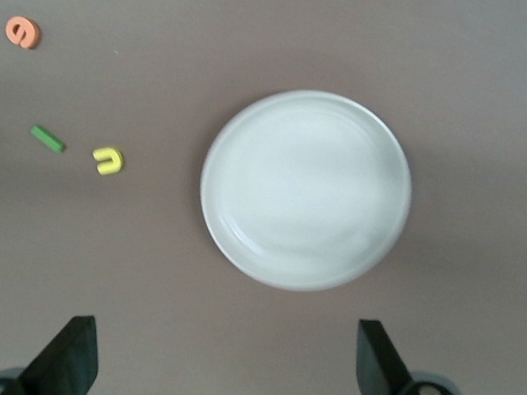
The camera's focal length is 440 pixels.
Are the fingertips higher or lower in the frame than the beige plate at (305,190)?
lower
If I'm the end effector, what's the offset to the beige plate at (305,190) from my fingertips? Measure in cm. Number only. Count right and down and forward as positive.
(5.9, -0.6, 27.8)
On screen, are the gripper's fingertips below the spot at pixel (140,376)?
no
